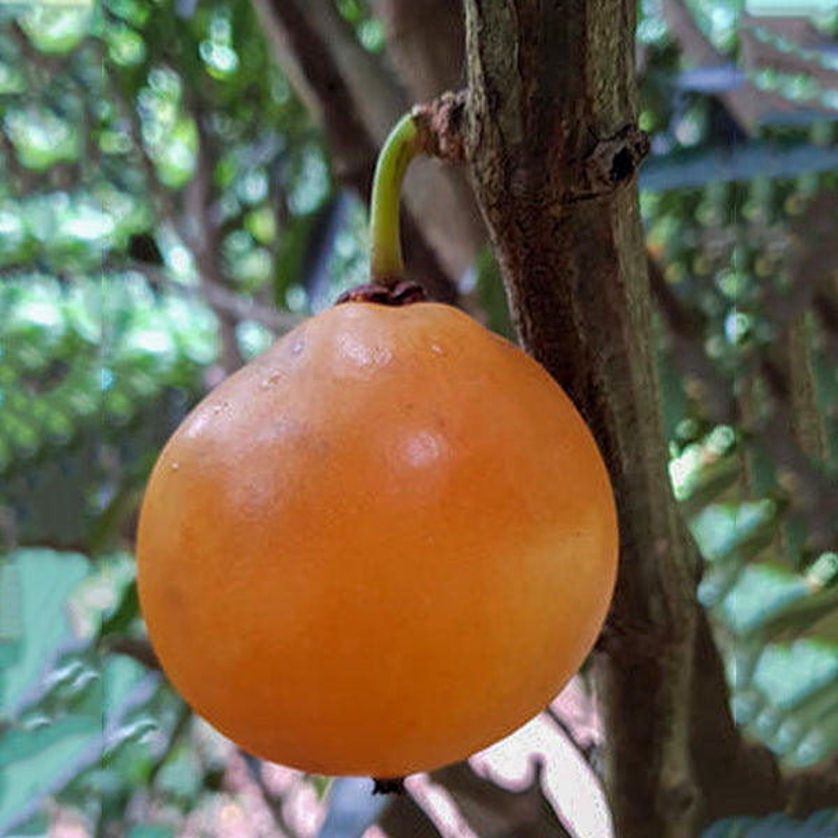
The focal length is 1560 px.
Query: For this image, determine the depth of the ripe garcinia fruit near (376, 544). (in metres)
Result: 0.176
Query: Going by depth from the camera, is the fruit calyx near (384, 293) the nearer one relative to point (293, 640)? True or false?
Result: false
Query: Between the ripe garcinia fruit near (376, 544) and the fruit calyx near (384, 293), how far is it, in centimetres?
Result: 4.2
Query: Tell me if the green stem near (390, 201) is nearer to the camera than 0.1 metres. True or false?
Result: false
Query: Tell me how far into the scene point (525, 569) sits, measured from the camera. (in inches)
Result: 7.1
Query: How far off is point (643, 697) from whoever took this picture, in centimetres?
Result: 24.8
